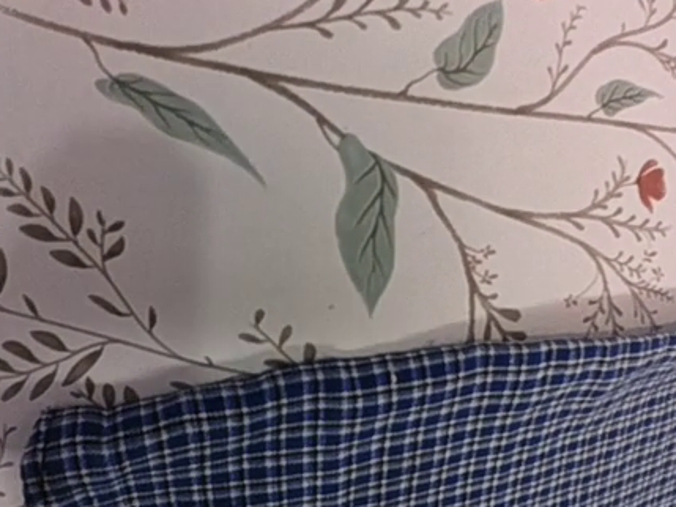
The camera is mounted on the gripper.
How far into the scene is the point at x=3, y=325, counting from the camera?
99 mm.
What's the depth to the point at x=37, y=21?
95 mm.
Estimate the camera's range to the point at x=413, y=430.
127 mm.
From where this photo was taken, how far away is the point at x=599, y=51?
140 mm.
